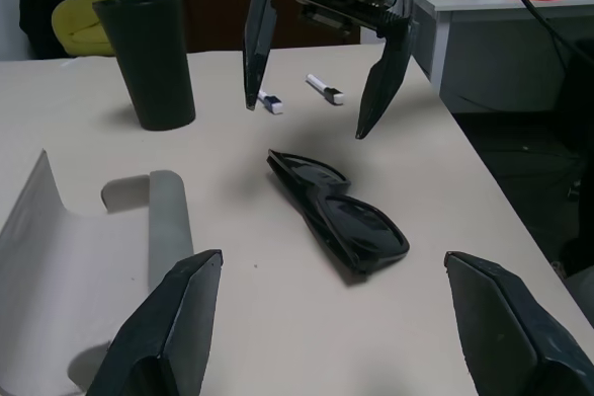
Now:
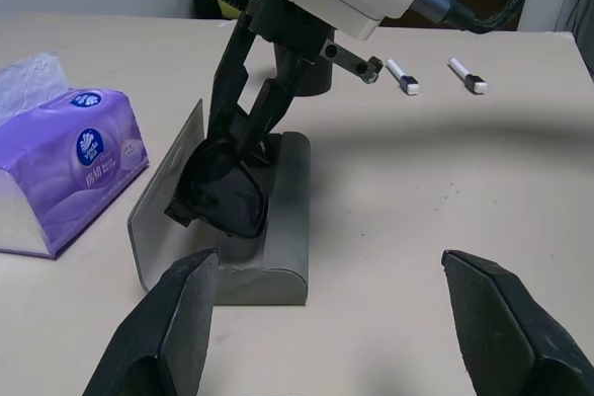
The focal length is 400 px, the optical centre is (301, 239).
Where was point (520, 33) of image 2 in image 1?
[365, 46]
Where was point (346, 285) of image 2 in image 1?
[247, 323]
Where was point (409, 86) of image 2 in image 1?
[273, 105]
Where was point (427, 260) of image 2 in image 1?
[323, 278]
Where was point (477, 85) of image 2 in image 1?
[335, 97]
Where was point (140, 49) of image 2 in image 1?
out of view
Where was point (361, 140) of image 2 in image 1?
[236, 166]
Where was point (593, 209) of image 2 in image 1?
[457, 196]
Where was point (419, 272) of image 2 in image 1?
[318, 292]
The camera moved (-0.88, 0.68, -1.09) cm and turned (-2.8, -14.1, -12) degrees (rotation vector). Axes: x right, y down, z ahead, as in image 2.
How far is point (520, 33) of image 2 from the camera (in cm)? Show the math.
Same point in image 1: (365, 46)
Lens distortion: small
Without the rotation = (365, 46) rotated by (2.8, 14.1, 12) degrees = (522, 34)
Disparity in x = 522 - 520 = 2 px, too small to triangulate
Depth by eye ≈ 61.0 cm
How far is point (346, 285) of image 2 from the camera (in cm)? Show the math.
Same point in image 1: (247, 323)
Lens distortion: small
Without the rotation = (247, 323) rotated by (2.8, 14.1, 12) degrees = (331, 300)
Disparity in x = 331 - 346 = -15 px
Pixels from centre = 331 - 301 = 30 px
Depth = (focal length × move right - pixels from centre × move ahead) / disparity = (400 × (-0.88) - 30 × (-1.09)) / (-15) = (-352 - (-32.7)) / (-15) = -319.3 / (-15) = 21.3 cm
